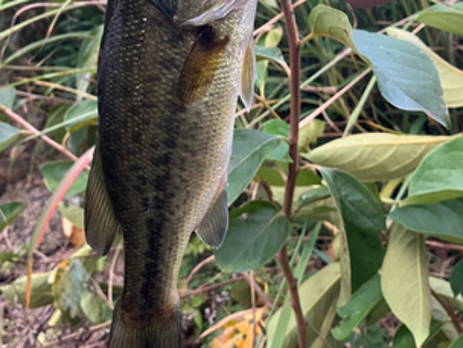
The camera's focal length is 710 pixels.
How long would a straight line from the fish at pixel (x=168, y=115) to the green leaf at pixel (x=375, y=154) be? Give it in centimeters.
12.2 centimeters

Need the closer of the green leaf at pixel (x=375, y=154) and the fish at pixel (x=168, y=115) to the camera.
the fish

Give an estimate of the distance between the point at (x=150, y=333) and the point at (x=163, y=249). Give it in centimeters.
4.8 centimeters

